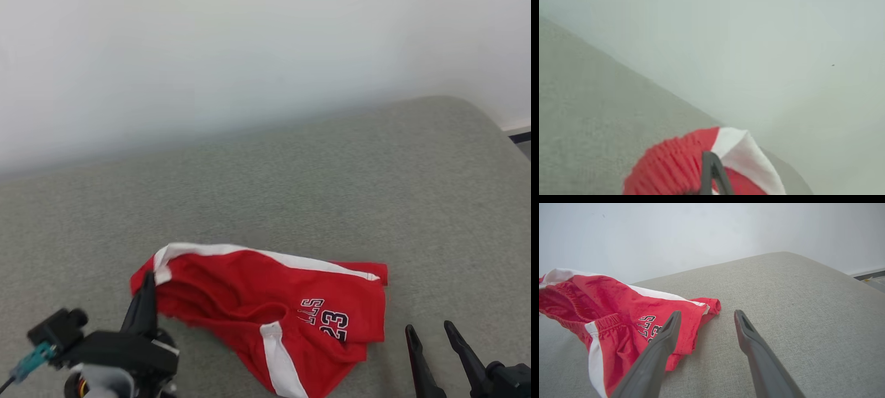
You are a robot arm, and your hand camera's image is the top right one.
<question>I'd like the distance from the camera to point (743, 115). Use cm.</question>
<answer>Its depth is about 69.1 cm.</answer>
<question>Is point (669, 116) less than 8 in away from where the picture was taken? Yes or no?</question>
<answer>No</answer>
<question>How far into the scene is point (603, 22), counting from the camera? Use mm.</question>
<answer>Maybe 495 mm.</answer>
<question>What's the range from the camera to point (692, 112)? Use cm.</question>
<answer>Looks like 44.7 cm.</answer>
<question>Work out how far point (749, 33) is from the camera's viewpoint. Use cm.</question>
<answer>The depth is 58.2 cm.</answer>
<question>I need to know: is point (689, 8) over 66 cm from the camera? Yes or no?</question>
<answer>No</answer>
